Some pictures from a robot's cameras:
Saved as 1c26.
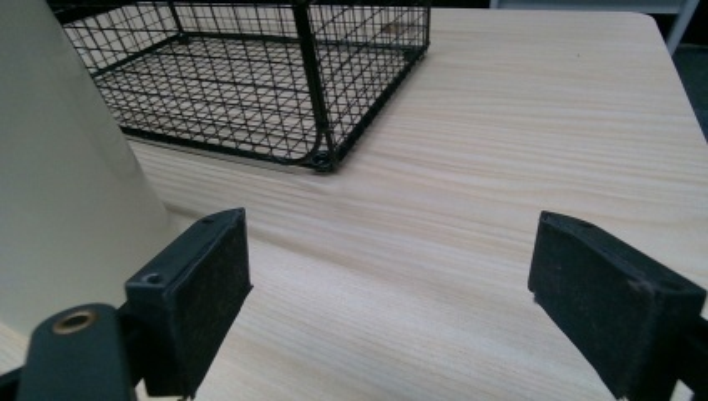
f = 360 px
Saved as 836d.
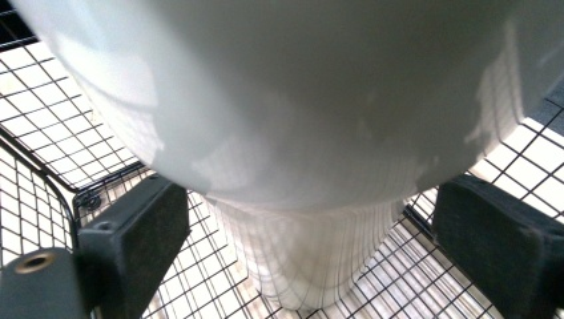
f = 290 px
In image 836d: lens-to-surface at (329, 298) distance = 15 centimeters
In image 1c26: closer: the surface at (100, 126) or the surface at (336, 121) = the surface at (100, 126)
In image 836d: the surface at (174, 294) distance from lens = 18 centimeters
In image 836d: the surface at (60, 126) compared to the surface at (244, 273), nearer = the surface at (244, 273)
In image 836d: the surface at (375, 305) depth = 17 centimeters
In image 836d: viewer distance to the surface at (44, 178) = 20 centimeters
